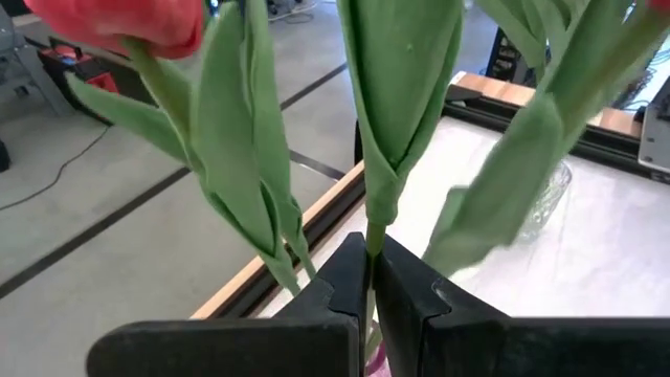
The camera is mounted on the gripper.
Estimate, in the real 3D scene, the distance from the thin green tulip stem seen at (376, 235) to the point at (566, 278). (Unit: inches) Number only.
13.8
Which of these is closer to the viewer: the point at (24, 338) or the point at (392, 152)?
point at (392, 152)
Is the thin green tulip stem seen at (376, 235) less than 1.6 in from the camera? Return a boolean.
false
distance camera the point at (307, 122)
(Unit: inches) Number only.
84.5
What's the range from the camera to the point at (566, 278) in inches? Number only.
13.8
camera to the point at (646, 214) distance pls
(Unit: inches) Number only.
16.2
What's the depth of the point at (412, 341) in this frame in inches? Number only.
2.5
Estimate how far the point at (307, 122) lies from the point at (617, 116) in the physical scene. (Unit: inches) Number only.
68.7
